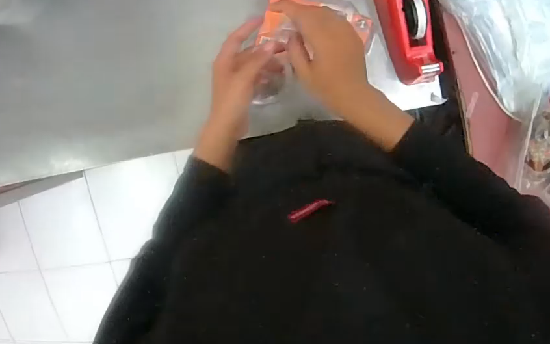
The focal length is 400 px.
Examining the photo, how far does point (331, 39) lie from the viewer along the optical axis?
0.39 meters

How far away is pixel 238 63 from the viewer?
45.1cm

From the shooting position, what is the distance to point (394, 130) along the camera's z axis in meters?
0.42

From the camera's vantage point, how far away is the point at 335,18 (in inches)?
15.50

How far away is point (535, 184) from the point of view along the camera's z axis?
0.61 meters

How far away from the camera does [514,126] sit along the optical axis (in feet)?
2.10

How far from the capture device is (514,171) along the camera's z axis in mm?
648

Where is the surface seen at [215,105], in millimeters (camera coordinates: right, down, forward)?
(-68, -76, 451)

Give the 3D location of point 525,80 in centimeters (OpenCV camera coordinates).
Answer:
(46.4, -16.0, 61.8)

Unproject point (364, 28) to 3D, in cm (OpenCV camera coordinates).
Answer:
(14.7, -23.0, 60.6)

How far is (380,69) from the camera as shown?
71.5 centimetres

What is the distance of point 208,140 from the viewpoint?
446 millimetres
